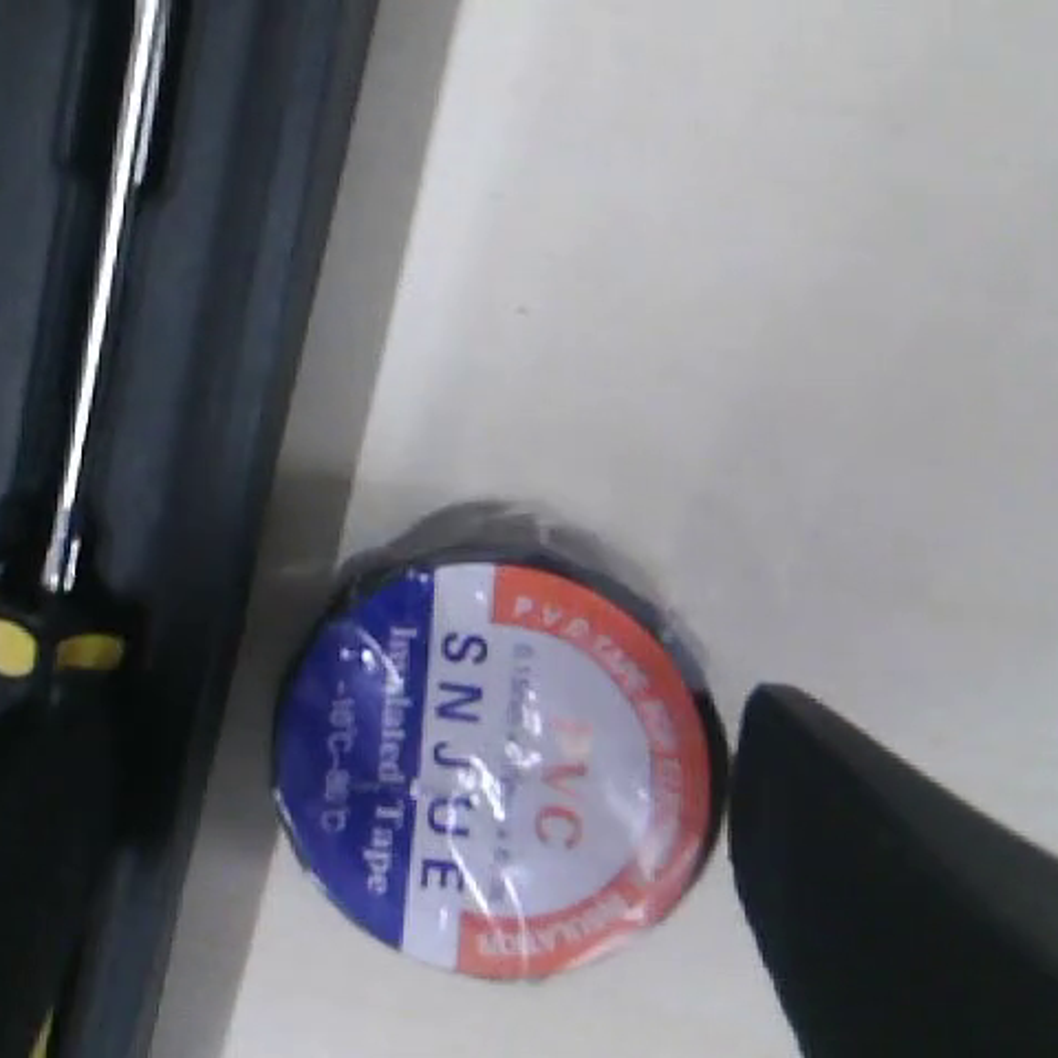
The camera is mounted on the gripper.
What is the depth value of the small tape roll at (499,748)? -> about 11.7 centimeters
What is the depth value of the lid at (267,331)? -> about 10.7 centimeters
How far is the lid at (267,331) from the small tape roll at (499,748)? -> about 5.0 centimeters
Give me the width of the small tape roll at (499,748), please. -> about 4.7 centimeters
